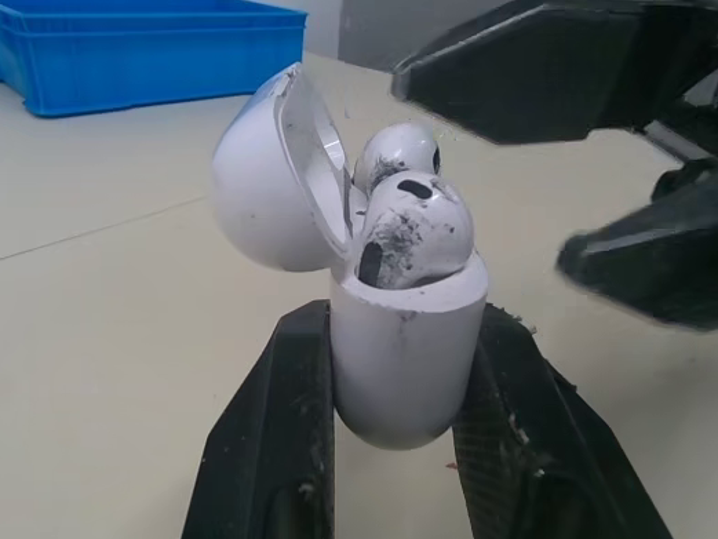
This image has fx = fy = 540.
1. Guess how far the spot at pixel (365,370) is from the lens.
Options: 10 inches | 1 inch | 5 inches | 3 inches
3 inches
2. I want to know how far the spot at pixel (472,501) is from the camera.
Options: 3 inches | 1 inch | 5 inches
3 inches
3. Tell me the distance from the viewpoint to the spot at pixel (66,66).
Options: 17 inches | 9 inches
17 inches
4. Given 4 inches, is the spot at pixel (549,415) nearer the camera than that?
Options: No | Yes
Yes
5. From where this photo was taken, how far away is the spot at pixel (83,116)?
Options: 18 inches | 9 inches | 34 inches
18 inches
6. Give an estimate of the distance between the spot at pixel (284,142) and the spot at pixel (83,116).
Options: 18 inches | 13 inches | 37 inches | 26 inches
18 inches
7. How far is the spot at pixel (66,66) to the spot at pixel (448,261)?
Options: 30 inches | 19 inches
19 inches
